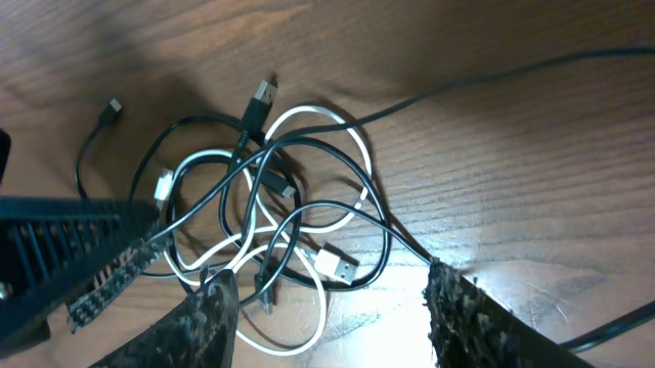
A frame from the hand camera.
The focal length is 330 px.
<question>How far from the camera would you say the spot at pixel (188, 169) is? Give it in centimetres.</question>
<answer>I'd estimate 24.2 cm.</answer>
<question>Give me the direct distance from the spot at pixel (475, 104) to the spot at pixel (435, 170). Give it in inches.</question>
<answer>1.5 in or so.</answer>
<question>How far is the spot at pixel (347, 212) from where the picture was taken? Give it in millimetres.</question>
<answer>That's 202 mm.</answer>
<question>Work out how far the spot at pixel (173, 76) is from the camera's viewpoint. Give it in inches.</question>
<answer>Roughly 9.4 in from the viewpoint.</answer>
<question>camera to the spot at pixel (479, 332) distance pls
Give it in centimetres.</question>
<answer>About 6.4 cm.</answer>
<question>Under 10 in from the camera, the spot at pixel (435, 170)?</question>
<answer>Yes</answer>
